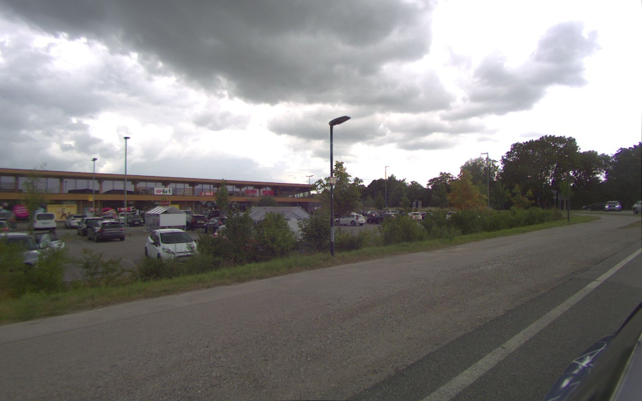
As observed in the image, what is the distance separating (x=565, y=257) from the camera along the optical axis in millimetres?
8814

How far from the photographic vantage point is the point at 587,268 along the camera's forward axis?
7425 millimetres

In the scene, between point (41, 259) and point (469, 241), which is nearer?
point (41, 259)

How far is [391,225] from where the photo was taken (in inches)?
671

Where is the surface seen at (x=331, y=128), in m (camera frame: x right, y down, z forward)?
(0.45, -1.99, 10.00)

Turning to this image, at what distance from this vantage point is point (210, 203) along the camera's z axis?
68.2m

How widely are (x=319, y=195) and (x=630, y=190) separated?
266 ft

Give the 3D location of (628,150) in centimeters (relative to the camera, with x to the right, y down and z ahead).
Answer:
(6537, -926, 6962)

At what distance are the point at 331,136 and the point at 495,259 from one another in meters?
5.72

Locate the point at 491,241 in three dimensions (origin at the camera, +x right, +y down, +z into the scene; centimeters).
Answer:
(716, 177, 1356)

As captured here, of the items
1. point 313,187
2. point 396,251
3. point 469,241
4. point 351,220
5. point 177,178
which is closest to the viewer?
point 396,251

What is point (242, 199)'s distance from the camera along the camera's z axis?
71677 millimetres

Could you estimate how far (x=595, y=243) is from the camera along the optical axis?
462 inches

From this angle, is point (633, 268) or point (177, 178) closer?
point (633, 268)

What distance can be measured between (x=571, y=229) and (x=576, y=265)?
13467 millimetres

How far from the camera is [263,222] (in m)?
12.4

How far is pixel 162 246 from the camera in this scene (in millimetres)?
14091

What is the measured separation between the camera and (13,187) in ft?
178

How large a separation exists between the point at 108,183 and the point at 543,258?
70682 mm

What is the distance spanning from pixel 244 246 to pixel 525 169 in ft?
252

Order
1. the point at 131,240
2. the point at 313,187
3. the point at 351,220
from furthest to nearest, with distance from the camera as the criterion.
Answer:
the point at 351,220
the point at 131,240
the point at 313,187

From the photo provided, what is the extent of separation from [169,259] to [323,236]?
226 inches
